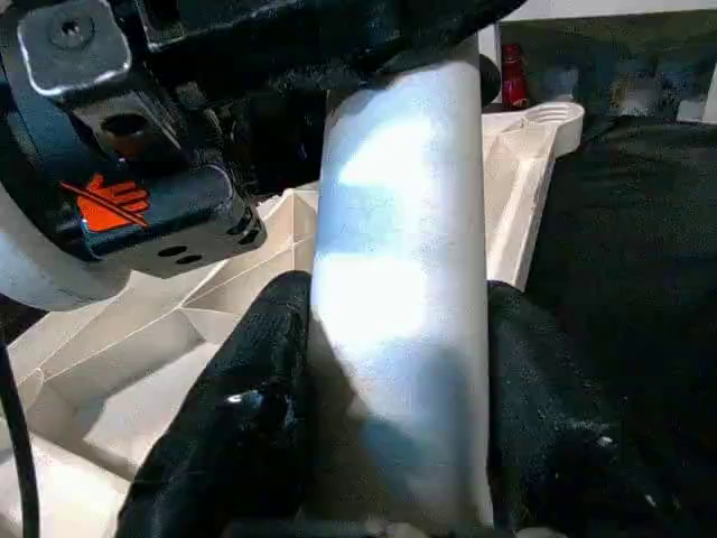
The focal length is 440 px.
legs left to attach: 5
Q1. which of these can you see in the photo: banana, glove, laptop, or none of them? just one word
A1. none

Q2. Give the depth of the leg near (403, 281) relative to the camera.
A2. 8 cm

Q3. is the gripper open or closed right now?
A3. closed around a white tube

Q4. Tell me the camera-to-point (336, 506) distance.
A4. 8 cm

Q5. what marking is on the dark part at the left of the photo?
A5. it has an orange hand symbol with a line through it.

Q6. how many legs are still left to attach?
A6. there are 5 legs left to attach.

